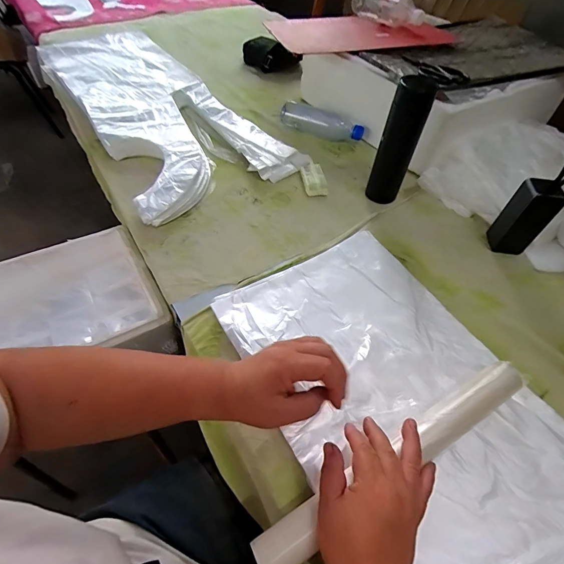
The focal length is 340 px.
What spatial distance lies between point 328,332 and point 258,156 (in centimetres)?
43.3

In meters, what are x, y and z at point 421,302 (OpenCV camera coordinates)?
(0.213, 0.031, 0.528)

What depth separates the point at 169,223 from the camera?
0.646 metres

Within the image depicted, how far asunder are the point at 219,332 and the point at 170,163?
0.388m

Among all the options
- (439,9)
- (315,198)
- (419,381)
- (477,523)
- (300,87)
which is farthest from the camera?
(439,9)

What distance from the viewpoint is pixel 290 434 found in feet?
1.347

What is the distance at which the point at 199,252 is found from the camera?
0.603 metres

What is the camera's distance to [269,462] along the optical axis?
0.409m

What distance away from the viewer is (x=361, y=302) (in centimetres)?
53.0

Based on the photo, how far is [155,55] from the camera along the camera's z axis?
1043 millimetres

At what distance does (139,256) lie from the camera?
65.7 cm

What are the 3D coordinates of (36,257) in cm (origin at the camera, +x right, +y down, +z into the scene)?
(-46.0, -4.6, 63.9)

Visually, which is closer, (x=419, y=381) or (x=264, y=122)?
(x=419, y=381)

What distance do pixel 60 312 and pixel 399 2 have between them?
3.651ft

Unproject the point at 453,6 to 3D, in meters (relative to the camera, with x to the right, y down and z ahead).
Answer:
(0.689, -1.108, 1.373)

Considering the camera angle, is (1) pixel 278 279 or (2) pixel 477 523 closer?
(2) pixel 477 523

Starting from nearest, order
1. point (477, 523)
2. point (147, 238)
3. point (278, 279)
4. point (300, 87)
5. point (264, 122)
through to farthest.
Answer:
point (477, 523) < point (278, 279) < point (147, 238) < point (264, 122) < point (300, 87)

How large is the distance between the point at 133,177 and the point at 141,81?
1.134ft

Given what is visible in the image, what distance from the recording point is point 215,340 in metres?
0.501

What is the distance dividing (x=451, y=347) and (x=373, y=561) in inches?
11.21

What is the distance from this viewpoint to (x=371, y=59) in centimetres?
74.0

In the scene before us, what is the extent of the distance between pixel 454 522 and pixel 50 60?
141.2 cm
